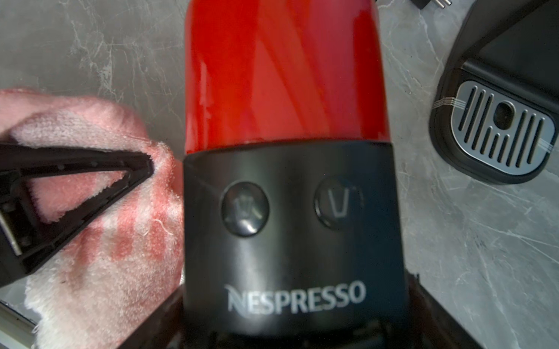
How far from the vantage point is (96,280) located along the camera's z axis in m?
0.158

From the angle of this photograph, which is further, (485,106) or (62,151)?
(485,106)

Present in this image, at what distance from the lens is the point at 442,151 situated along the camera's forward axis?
249mm

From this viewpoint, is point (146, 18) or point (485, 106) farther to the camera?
point (146, 18)

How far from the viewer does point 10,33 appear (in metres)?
0.288

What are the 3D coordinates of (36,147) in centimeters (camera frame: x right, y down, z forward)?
(-12.3, -1.3, 13.7)

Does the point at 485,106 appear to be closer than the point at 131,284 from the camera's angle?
No

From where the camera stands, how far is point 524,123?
0.232m

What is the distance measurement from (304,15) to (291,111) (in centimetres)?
2.8

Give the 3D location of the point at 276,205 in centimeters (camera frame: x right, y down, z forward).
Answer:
(0.0, 0.7, 6.4)

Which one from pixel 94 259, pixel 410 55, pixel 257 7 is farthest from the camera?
pixel 410 55

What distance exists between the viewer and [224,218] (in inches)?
2.66

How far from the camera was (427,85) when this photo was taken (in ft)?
0.856

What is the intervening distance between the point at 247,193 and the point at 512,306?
1.079ft

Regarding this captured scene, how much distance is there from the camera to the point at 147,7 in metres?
0.281

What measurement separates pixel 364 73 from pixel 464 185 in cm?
25.0

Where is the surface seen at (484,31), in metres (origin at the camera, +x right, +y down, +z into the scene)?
(0.188, -0.122, 0.207)

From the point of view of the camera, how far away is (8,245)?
13.6cm

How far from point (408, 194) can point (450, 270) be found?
0.082 m

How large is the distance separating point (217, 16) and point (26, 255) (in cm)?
15.1

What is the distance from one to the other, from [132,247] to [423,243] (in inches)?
10.11

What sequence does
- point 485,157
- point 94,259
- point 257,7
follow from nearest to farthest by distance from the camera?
point 257,7 → point 94,259 → point 485,157

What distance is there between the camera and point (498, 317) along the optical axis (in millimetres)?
249
